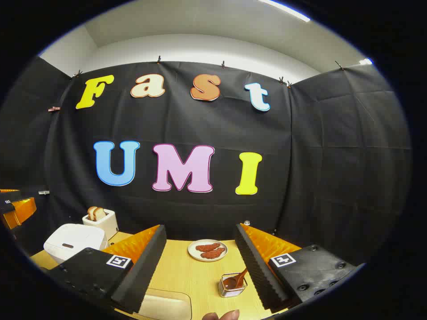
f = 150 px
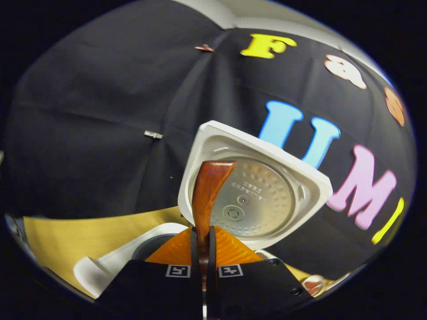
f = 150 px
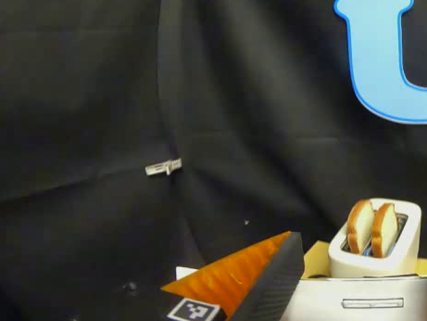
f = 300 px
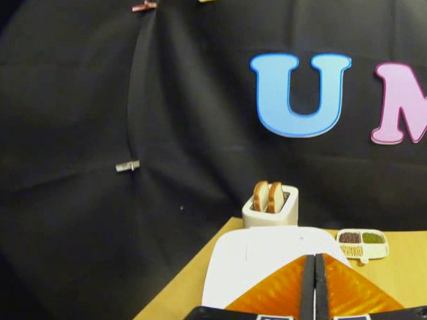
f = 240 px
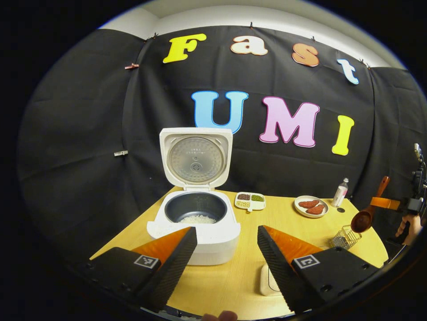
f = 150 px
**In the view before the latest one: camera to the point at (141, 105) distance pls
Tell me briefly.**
The depth of the point at (141, 105) is 87.3 centimeters.

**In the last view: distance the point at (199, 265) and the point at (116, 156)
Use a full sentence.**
In the real scene, the point at (199, 265) and the point at (116, 156) are separated by 87.1 centimeters, point to point.

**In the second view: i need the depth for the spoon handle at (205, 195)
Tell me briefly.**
The depth of the spoon handle at (205, 195) is 11.2 centimeters.

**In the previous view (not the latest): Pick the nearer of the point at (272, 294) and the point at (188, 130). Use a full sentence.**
Checking the point at (272, 294) against the point at (188, 130), the one with less depth is the point at (272, 294).

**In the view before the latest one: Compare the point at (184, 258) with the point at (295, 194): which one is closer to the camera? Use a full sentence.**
Between the point at (184, 258) and the point at (295, 194), the one closer to the camera is the point at (295, 194).

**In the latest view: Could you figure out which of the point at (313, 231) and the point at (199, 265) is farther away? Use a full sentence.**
Checking the point at (313, 231) against the point at (199, 265), the farther from the camera turns out to be the point at (313, 231).

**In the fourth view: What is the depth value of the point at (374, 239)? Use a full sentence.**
The range from the camera to the point at (374, 239) is 53.5 centimeters.

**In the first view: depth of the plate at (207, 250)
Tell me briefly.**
The plate at (207, 250) sits 57.2 centimeters from the camera.

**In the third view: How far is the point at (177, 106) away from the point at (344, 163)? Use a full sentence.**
The distance of the point at (177, 106) from the point at (344, 163) is about 46.6 centimeters.

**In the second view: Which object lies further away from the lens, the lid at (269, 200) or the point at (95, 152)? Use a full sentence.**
Between the lid at (269, 200) and the point at (95, 152), the one lying at greater depth is the point at (95, 152).

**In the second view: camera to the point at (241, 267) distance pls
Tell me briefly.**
The point at (241, 267) is at a depth of 6.0 centimeters.

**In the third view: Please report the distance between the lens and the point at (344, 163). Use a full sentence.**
The camera is separated from the point at (344, 163) by 58.2 centimeters.

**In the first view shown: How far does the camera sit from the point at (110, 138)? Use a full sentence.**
As far as I can tell, the point at (110, 138) is 70.1 centimeters from the camera.

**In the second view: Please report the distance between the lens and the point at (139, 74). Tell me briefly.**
The camera depth at the point at (139, 74) is 56.8 centimeters.

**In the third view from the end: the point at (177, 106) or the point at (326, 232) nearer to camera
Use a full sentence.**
Weighing the point at (177, 106) against the point at (326, 232) for camera distance, the nearer is the point at (326, 232).

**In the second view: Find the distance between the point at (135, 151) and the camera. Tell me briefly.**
The depth of the point at (135, 151) is 80.0 centimeters.

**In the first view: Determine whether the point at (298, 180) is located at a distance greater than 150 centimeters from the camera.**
No

